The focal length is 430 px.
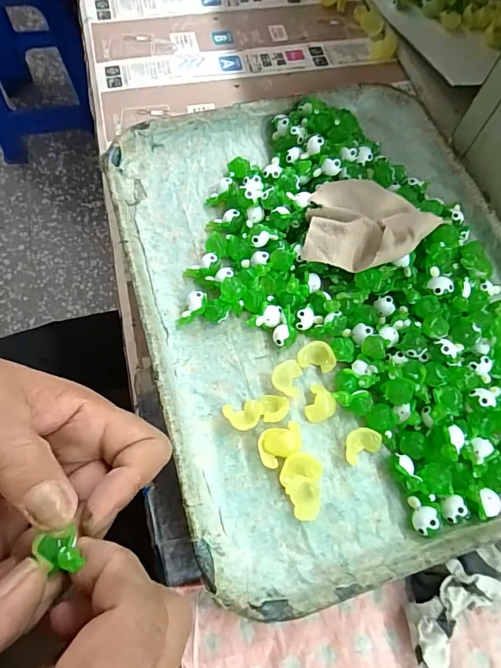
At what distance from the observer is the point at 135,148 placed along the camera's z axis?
33.6 centimetres

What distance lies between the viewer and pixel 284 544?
0.238m

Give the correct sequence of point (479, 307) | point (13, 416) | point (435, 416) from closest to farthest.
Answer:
point (13, 416), point (435, 416), point (479, 307)

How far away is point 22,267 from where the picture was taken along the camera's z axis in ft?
3.740

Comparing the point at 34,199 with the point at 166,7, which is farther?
the point at 34,199

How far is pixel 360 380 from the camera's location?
26.3 cm

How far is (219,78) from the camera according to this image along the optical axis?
1.303 feet

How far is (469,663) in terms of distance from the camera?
22.7 centimetres

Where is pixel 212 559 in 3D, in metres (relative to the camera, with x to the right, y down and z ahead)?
(-0.019, 0.113, 0.219)

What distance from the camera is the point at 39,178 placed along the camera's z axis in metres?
1.286

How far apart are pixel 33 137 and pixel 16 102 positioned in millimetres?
218

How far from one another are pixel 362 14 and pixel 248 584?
0.514 meters

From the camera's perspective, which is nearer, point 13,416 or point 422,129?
point 13,416

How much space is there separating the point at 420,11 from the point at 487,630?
0.518 m

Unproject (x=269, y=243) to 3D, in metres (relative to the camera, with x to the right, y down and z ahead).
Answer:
(0.013, -0.064, 0.307)

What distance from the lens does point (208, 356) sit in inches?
10.99

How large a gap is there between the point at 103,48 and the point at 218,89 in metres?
0.118

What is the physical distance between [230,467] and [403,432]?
0.106 metres

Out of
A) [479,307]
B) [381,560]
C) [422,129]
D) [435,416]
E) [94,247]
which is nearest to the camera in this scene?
[381,560]

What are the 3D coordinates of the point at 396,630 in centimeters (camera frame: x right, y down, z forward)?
(7.7, 15.7, 23.1)

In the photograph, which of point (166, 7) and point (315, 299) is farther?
point (166, 7)

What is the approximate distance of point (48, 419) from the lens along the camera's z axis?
0.668 ft

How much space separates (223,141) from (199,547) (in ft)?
0.985
